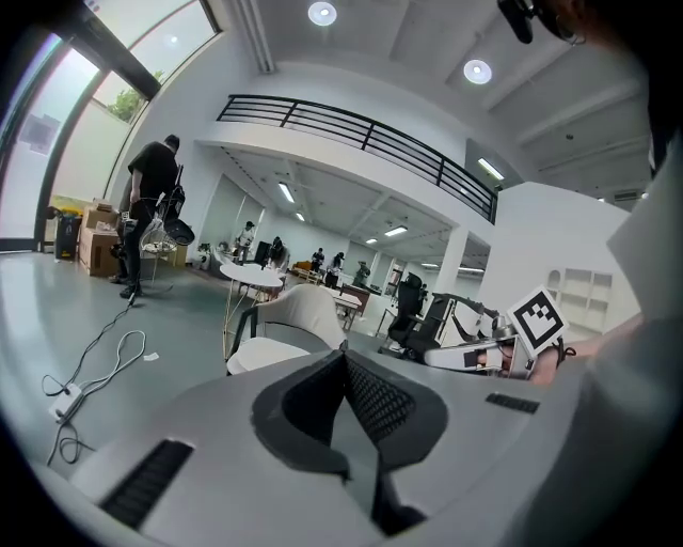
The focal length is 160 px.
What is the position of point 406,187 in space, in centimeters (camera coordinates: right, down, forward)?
(102.7, -136.4, 229.0)

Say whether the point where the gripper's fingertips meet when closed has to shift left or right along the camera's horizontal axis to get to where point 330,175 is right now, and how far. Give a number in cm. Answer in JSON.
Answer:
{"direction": "left", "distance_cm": 23.1}

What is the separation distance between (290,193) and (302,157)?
188.3cm

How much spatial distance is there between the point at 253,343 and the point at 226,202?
472.7 centimetres

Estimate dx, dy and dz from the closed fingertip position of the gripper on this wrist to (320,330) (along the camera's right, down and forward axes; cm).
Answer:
(-12.4, 26.9, 76.0)

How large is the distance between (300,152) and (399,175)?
5.262 feet

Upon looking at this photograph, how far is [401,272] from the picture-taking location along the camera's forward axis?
5.290 m

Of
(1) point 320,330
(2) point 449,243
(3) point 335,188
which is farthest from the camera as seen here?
(3) point 335,188

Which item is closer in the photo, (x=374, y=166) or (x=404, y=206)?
(x=374, y=166)

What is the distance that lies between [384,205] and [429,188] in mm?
1334

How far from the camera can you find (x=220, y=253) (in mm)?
3784

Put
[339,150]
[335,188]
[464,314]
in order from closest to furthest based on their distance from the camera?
[464,314] < [339,150] < [335,188]

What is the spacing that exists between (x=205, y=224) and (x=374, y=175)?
4072 millimetres

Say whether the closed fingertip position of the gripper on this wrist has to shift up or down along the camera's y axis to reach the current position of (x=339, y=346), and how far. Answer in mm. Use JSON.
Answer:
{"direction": "down", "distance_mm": 291}

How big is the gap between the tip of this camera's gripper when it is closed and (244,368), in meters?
0.666

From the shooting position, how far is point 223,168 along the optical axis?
2998mm

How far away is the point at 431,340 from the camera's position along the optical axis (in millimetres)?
1786

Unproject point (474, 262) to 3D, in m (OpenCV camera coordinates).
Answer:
(3.973, -0.326, 4.024)

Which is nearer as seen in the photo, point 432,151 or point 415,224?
point 432,151

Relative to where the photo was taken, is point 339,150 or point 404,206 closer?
point 339,150

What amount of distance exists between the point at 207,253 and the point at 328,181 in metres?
3.466

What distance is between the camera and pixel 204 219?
314.4cm

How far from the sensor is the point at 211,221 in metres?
3.468

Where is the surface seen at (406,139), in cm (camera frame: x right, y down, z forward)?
(119.9, -248.6, 237.0)

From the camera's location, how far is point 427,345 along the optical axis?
5.044 feet

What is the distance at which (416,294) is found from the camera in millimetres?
1976

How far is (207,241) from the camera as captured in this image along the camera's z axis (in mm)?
3562
